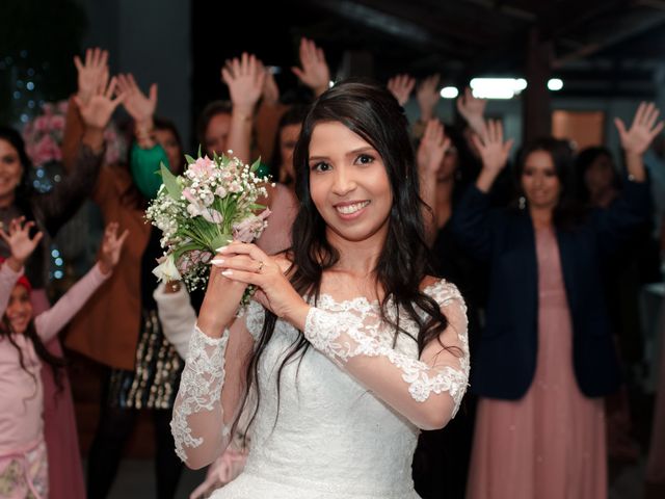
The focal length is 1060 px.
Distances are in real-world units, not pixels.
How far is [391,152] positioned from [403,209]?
0.14m

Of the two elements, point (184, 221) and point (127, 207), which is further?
point (127, 207)

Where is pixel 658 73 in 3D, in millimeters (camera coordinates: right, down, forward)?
(3259, -1762, 10633)

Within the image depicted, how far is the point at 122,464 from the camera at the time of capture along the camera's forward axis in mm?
5055

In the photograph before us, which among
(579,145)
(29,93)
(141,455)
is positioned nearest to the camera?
(141,455)

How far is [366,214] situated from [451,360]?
0.33 m

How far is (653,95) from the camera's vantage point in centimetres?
1119

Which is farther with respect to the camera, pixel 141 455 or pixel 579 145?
pixel 579 145

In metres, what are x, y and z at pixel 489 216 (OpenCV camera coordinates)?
(0.56, -0.12, 3.80)

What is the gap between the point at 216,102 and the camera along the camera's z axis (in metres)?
4.34

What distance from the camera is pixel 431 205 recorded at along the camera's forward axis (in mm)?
3488

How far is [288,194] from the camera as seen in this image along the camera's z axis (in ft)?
9.96

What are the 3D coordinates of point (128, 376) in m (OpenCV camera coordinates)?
(-0.75, 0.47, 3.91)

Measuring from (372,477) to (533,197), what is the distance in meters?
1.97

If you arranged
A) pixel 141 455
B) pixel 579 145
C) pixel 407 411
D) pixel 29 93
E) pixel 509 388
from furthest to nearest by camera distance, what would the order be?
pixel 579 145, pixel 29 93, pixel 141 455, pixel 509 388, pixel 407 411

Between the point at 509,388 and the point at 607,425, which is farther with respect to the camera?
the point at 607,425

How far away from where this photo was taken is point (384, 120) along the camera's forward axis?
6.80ft

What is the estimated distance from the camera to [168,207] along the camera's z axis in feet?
6.56

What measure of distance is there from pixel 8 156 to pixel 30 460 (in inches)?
40.6

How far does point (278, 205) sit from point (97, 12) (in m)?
4.96

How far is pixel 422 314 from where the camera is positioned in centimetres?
216

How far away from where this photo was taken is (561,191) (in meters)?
3.83

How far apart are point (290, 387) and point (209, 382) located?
7.1 inches
